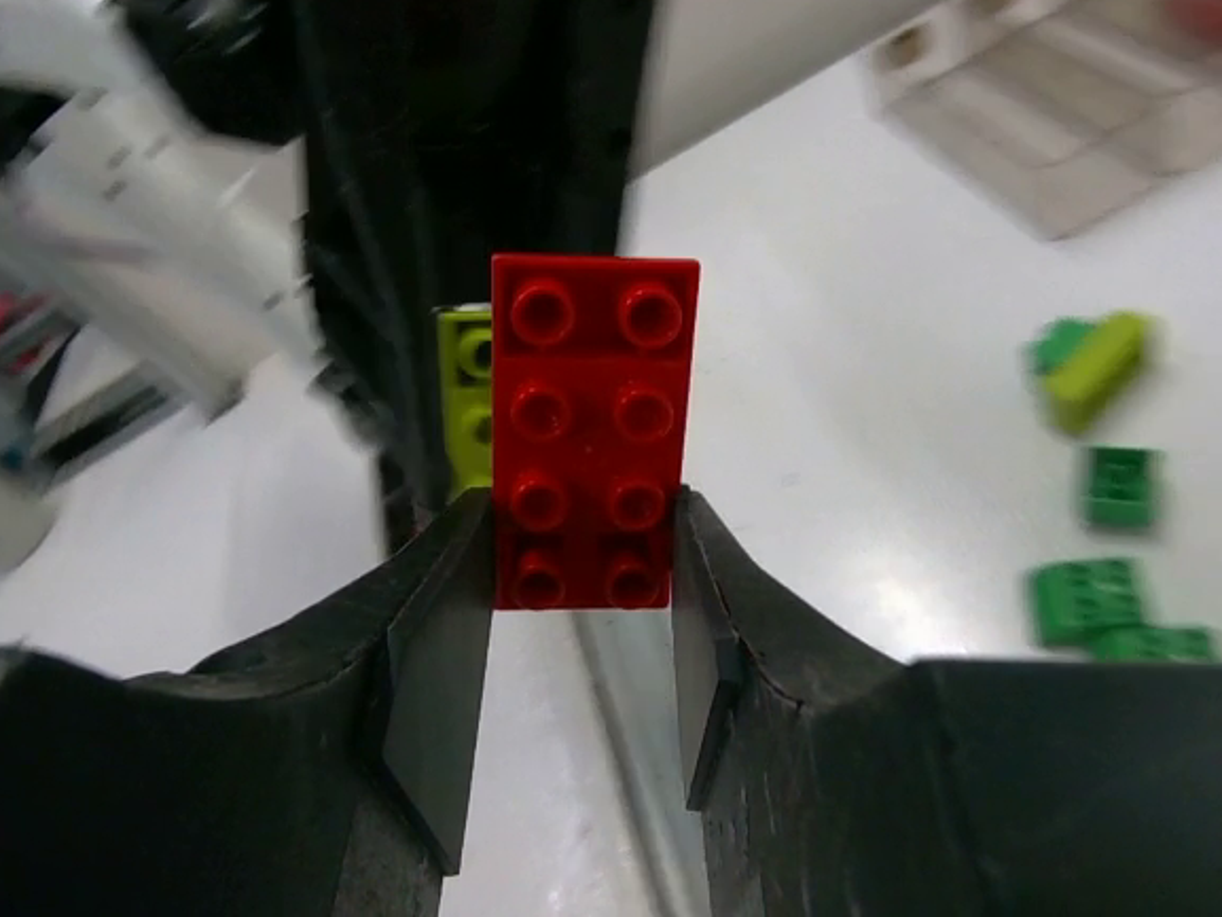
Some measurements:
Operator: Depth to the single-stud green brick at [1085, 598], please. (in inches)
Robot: 14 inches
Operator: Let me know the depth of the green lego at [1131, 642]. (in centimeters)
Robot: 34 centimeters
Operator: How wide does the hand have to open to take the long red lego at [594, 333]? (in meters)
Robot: 0.03 meters
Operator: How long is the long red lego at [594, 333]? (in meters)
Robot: 0.06 meters
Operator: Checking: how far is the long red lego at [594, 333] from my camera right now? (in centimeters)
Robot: 13 centimeters
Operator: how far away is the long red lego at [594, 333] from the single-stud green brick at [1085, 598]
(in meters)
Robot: 0.32 meters
